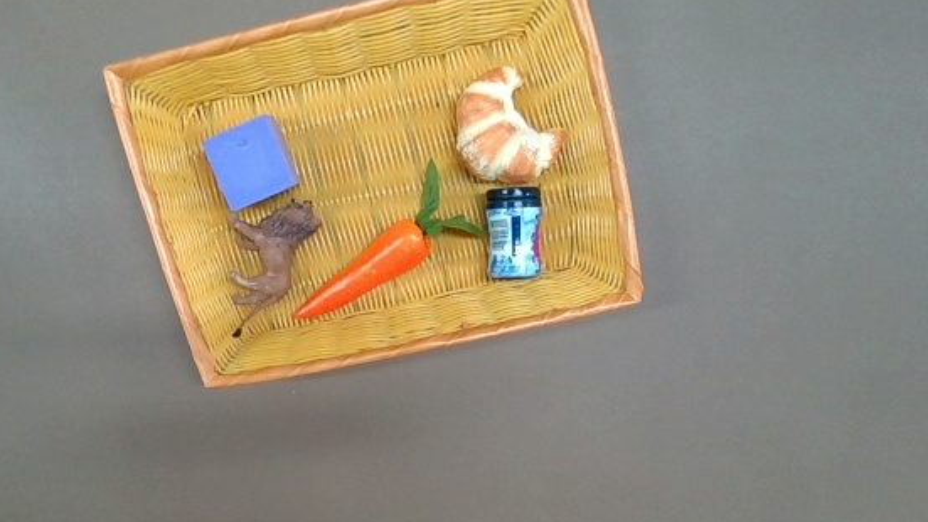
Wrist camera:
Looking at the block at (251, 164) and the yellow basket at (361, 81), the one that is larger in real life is the yellow basket.
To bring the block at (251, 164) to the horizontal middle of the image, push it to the right.
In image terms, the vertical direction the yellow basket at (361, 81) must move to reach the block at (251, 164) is down.
